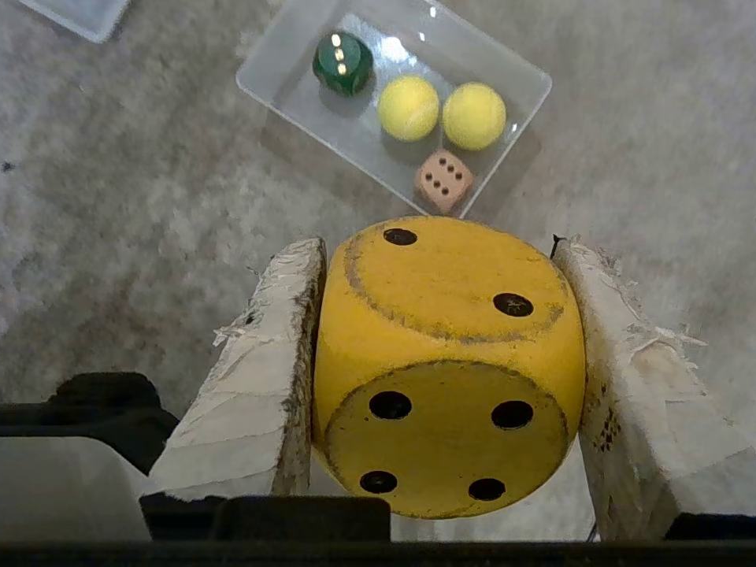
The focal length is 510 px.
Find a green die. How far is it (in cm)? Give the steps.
Location: (342, 57)
Opposite edges: (316, 49), (369, 76)
Span in the image = sqrt((369 - 316)^2 + (76 - 49)^2) = 59 px
True span ≈ 6.0 cm
Distance from the camera = focal length * true span / span in the image = 510 * 6.0 / 59 = 51.9 cm
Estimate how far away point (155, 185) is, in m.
0.582
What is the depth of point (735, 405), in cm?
55.2
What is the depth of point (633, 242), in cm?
55.3
